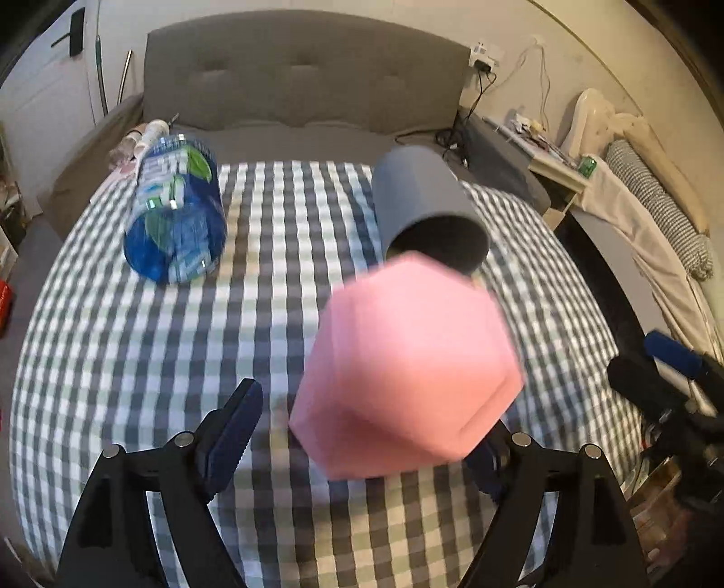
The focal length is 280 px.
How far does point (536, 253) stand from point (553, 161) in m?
0.964

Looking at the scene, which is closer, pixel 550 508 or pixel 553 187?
pixel 550 508

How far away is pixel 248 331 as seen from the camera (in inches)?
6.10

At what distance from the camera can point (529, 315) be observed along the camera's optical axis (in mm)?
206

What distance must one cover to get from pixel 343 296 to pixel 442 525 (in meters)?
0.137

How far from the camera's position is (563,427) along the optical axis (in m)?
0.152

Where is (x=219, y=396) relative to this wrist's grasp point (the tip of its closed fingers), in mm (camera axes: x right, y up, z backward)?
(-70, -11, 0)

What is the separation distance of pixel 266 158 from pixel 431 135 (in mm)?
643

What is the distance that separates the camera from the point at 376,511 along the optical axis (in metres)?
0.113

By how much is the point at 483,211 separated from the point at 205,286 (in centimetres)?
28.8

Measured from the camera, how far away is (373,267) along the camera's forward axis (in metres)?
0.198

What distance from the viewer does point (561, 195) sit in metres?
1.011

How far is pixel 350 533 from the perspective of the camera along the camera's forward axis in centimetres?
10.4

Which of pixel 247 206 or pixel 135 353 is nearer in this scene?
pixel 135 353

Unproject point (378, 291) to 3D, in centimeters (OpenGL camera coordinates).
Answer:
(0.6, 0.4, -6.3)

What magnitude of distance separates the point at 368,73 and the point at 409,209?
90.0 centimetres

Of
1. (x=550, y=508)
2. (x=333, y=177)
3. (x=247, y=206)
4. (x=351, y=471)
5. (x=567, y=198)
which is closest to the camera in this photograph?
(x=351, y=471)

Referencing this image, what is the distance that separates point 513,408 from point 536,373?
46mm

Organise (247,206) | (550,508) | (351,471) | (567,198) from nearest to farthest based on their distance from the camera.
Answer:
1. (351,471)
2. (550,508)
3. (247,206)
4. (567,198)

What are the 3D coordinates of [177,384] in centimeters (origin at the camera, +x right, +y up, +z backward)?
(-9.7, -4.1, -12.9)

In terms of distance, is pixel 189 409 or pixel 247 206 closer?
pixel 189 409

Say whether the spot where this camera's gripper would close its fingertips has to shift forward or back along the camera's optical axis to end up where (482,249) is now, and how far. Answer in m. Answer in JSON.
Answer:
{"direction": "forward", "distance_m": 0.038}

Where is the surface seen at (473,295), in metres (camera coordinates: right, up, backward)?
(0.032, 0.004, -0.069)

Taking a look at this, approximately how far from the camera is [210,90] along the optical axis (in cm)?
61.4

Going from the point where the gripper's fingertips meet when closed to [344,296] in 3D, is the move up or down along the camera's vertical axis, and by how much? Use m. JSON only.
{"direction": "up", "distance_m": 0.038}

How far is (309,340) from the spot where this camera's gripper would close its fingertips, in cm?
4.2

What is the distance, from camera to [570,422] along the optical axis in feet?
0.508
